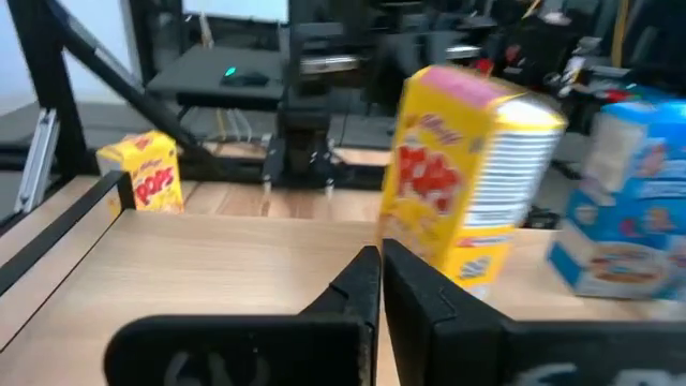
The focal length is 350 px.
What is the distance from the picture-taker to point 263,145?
28.90 inches

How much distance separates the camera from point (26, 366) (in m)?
0.152

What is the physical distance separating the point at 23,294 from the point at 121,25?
3.816 metres

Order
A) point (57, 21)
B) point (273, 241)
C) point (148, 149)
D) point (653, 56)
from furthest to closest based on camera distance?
point (653, 56)
point (57, 21)
point (148, 149)
point (273, 241)

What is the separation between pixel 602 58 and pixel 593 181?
2.811 m

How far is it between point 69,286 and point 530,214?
1.932 feet

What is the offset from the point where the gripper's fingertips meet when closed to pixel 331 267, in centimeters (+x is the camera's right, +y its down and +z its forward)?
(-2.2, 3.1, 12.2)

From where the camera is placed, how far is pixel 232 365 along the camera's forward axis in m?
0.036

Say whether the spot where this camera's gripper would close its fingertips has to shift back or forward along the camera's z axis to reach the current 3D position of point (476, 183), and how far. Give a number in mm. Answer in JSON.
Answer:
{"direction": "forward", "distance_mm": 51}

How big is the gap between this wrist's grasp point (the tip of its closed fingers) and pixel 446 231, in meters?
0.078

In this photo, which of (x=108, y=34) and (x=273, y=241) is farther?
(x=108, y=34)

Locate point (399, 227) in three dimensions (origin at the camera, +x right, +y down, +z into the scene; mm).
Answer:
(30, 21, 208)

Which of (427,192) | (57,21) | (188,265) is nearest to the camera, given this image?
(427,192)

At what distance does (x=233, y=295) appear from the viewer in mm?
200

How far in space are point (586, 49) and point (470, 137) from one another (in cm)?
260.1

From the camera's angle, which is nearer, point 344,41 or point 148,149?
point 344,41

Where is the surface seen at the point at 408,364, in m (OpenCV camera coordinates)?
(0.012, 0.036, 0.073)

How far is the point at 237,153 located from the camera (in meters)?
0.698

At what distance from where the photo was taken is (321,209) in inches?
22.03

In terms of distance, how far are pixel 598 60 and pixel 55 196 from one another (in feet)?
9.693

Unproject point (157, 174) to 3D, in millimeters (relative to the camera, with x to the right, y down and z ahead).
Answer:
(-236, -23, 421)

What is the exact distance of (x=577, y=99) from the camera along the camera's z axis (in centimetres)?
235.3

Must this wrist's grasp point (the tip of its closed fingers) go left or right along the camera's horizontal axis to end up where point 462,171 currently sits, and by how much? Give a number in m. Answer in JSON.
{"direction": "right", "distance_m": 0.043}

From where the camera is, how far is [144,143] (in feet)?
1.350

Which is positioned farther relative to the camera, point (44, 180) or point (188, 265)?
point (44, 180)

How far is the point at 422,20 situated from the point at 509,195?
183 mm

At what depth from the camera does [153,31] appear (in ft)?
10.445
